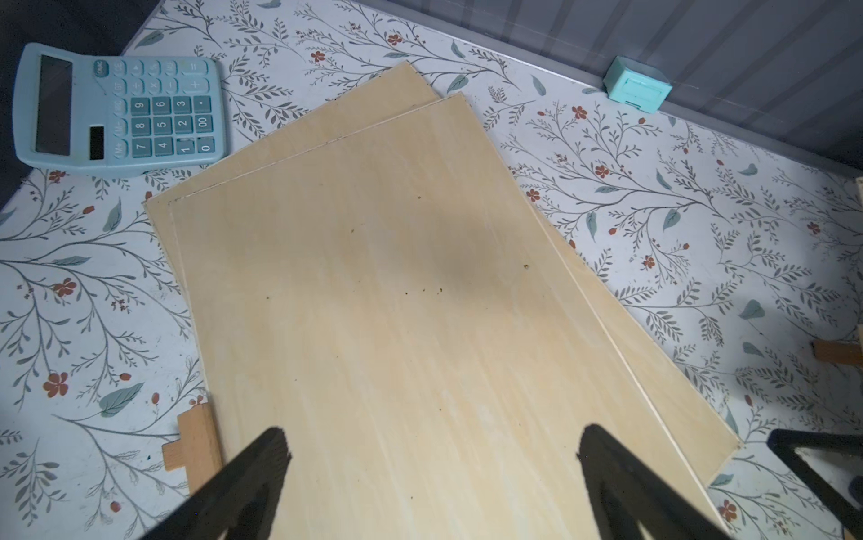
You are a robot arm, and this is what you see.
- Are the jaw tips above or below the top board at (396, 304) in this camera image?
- below
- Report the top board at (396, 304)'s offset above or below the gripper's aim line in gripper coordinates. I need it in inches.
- 1.8 inches down
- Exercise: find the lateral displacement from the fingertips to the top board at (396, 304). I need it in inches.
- 1.1 inches left
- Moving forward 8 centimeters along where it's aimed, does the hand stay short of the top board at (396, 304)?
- yep
